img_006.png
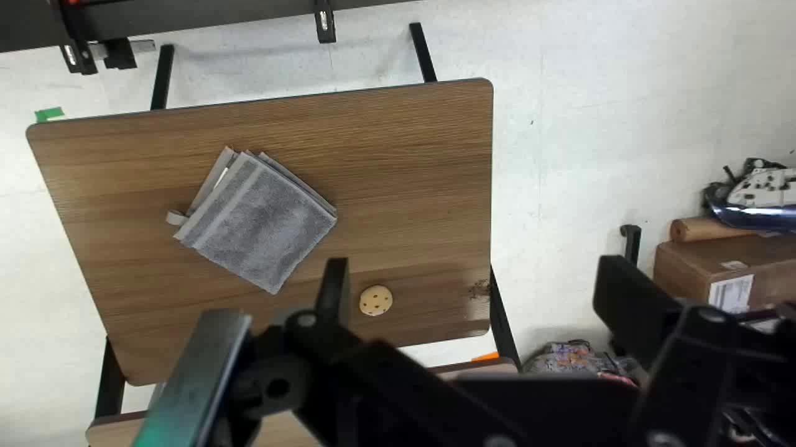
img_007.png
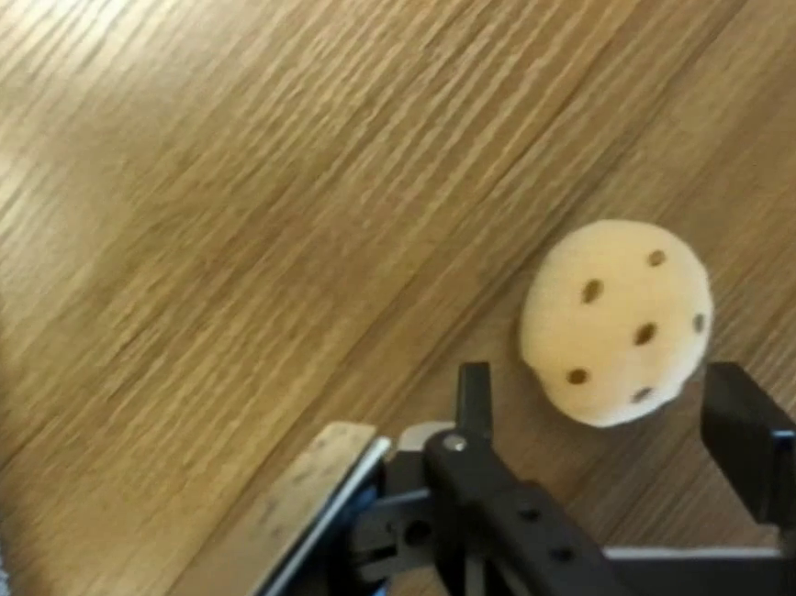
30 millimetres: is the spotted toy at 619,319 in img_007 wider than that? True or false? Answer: true
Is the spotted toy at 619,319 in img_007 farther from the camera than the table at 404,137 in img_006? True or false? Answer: false
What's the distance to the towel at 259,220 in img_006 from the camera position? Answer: approximately 661 millimetres
